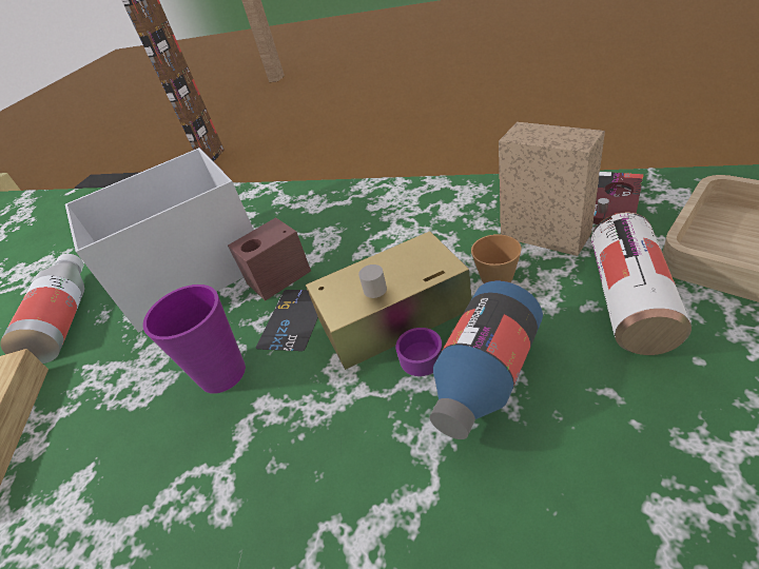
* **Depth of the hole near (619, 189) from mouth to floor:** 0.8 cm
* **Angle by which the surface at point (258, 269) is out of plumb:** 0 degrees
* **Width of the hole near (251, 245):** 2.3 cm
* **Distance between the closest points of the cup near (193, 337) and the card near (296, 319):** 1.7 cm
